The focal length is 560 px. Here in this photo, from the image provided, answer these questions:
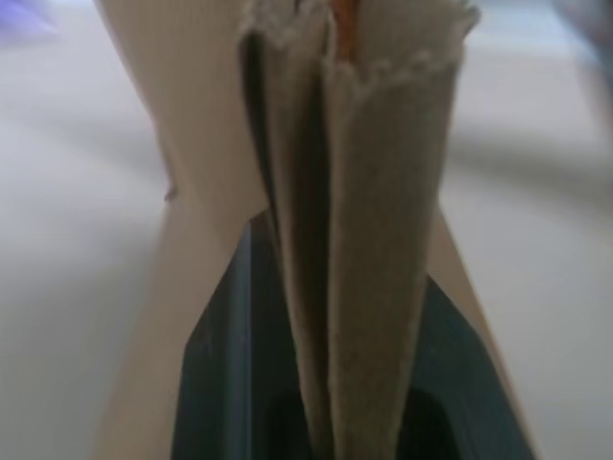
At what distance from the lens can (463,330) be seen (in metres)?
0.07

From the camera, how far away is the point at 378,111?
54 mm

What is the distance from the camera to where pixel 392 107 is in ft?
0.18

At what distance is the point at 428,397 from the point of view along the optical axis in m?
0.06

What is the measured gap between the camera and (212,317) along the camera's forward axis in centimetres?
6.8

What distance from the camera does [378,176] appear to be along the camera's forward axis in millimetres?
57

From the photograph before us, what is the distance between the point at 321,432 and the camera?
0.209 ft

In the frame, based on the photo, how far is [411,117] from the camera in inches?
2.15

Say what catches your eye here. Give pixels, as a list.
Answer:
- folded paper [356, 275]
